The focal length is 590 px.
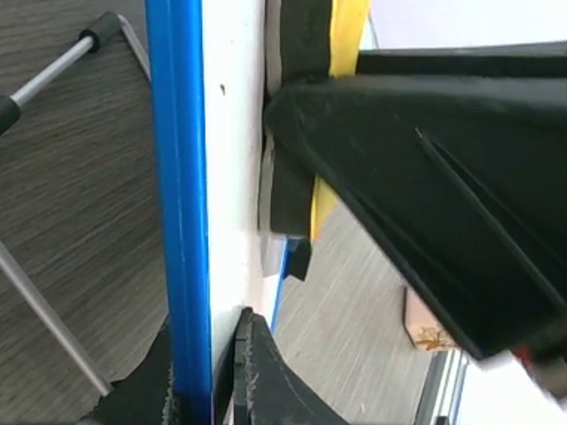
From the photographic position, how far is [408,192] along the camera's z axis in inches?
5.33

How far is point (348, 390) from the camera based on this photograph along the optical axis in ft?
1.500

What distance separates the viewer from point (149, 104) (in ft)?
0.941

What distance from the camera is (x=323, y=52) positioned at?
0.132m

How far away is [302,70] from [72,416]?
0.154 meters

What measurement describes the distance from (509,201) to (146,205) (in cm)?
18.0

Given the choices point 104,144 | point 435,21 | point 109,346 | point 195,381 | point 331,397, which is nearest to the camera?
point 195,381

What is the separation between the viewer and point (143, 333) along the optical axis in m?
0.251

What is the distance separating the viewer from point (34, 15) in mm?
229

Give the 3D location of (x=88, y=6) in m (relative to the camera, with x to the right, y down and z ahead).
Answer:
(-0.087, -0.092, 0.259)

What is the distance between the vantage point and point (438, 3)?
724mm

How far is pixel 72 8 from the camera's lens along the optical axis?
24.9 cm

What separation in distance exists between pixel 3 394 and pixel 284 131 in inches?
5.12

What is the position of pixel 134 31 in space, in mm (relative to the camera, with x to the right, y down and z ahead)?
(-73, -88, 286)

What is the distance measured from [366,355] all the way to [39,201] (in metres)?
0.359

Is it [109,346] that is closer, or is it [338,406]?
[109,346]

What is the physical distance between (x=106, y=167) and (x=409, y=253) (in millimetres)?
156

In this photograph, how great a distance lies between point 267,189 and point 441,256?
4.6cm

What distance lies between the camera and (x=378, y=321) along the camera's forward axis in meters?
0.551

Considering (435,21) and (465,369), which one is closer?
(435,21)

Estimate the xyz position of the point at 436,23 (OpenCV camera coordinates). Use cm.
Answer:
(18.0, -22.4, 73.0)

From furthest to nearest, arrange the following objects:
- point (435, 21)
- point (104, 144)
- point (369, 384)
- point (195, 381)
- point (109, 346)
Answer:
point (435, 21) > point (369, 384) > point (104, 144) > point (109, 346) > point (195, 381)

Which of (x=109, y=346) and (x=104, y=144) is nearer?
(x=109, y=346)
